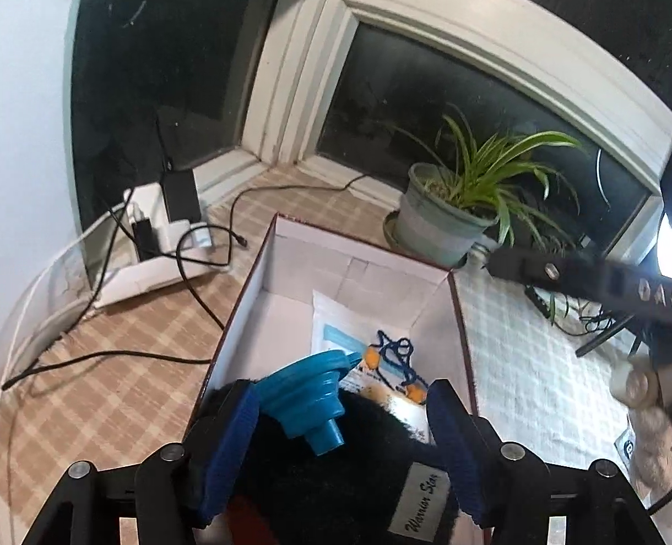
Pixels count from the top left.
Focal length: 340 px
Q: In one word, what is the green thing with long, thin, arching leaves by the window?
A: Plant
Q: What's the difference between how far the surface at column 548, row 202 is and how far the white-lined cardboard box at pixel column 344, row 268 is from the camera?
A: roughly 0.185 metres
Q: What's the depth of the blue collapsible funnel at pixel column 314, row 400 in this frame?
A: roughly 0.151 metres
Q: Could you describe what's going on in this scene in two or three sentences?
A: An open box with a pale interior sits on a checked surface in a corner by dark windows, holding several items including something black and furry. Black cables and a white power strip lie to the left, with greenery near the window. The two dark fingers of a gripper reach in from the bottom of the view.
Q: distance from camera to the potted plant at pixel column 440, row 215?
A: roughly 0.441 metres
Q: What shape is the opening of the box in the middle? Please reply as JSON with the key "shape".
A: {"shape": "rectangular"}
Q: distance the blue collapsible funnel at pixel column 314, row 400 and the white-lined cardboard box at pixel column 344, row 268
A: roughly 0.204 metres
